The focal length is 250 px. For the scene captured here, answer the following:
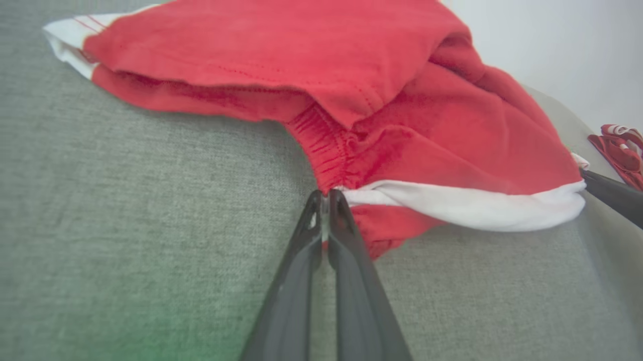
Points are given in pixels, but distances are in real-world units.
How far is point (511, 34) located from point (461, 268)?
2.217ft

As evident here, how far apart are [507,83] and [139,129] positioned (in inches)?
7.79

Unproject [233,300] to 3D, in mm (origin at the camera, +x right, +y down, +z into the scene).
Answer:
(-32, 40, 88)

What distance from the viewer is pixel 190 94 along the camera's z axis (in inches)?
4.18

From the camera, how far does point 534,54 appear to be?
0.575 m

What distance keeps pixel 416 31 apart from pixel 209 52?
90 millimetres

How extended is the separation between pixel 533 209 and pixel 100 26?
24.5 cm

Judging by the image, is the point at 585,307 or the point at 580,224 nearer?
the point at 585,307

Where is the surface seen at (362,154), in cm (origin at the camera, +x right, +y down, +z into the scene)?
(1.9, -1.7, 11.2)

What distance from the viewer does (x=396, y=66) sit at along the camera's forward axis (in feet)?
0.329

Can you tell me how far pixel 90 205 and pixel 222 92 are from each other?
67 mm

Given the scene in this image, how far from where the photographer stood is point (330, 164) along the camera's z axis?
10.9 centimetres

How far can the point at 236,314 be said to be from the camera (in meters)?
0.086

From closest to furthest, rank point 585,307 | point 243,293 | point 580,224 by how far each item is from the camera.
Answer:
point 243,293, point 585,307, point 580,224

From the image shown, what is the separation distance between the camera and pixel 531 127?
14.4cm

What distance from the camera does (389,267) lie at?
0.117 metres

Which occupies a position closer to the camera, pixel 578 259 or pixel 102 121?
pixel 102 121

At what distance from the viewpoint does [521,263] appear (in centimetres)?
15.2

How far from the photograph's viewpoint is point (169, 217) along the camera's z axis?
9.2 cm

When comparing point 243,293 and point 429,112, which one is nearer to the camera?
point 243,293

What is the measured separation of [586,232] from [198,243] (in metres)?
0.299

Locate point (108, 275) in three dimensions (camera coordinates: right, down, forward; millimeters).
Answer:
(-71, 28, 78)

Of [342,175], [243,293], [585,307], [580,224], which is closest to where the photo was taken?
[243,293]
